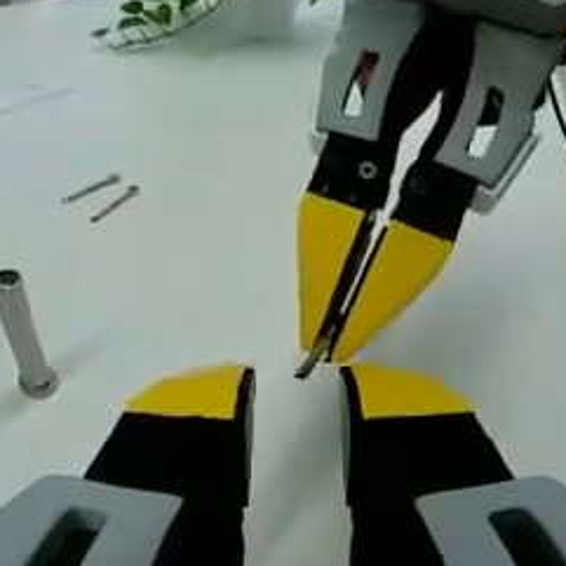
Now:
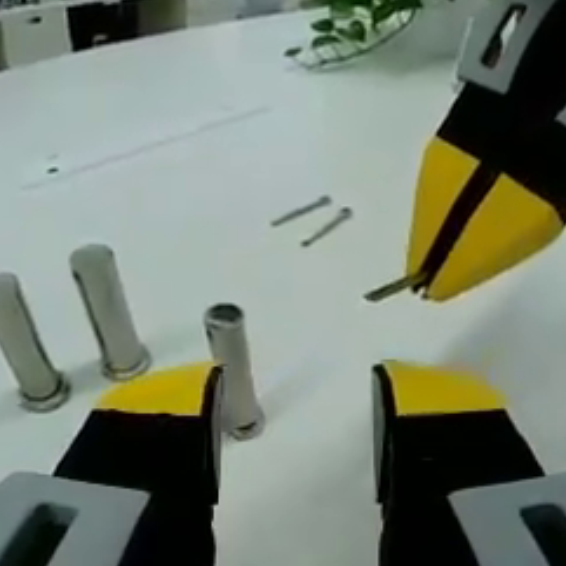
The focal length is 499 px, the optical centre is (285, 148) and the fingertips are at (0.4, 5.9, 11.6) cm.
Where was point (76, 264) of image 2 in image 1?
out of view
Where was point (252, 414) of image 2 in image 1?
[45, 373]
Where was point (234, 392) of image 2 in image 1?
[22, 352]
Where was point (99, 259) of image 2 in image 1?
out of view
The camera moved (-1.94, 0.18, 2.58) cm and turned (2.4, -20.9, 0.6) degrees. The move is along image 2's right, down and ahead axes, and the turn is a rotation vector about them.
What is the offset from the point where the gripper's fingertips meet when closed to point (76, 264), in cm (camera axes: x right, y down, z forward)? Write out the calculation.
Match in image 1: out of view, so can't triangulate
Estimated depth ≈ 18.8 cm
Right of the camera ≈ -8.6 cm
Down from the camera ≈ 4.8 cm
From the fingertips = (right, down, depth) - fingertips = (-8.6, 4.8, 18.8) - (0.4, 5.9, 11.6) = (-9.0, -1.1, 7.2) cm
Would the fingertips close on that exact spot? no
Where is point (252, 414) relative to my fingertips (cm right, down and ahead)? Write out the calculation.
Match in image 1: (45, 373)
Lens distortion: too large to triangulate
Estimated depth ≈ 17.8 cm
Right of the camera ≈ -1.3 cm
Down from the camera ≈ 10.6 cm
From the fingertips = (right, down, depth) - fingertips = (-1.3, 10.6, 17.8) - (0.4, 5.9, 11.6) = (-1.7, 4.7, 6.2) cm
Would the fingertips close on that exact spot? no
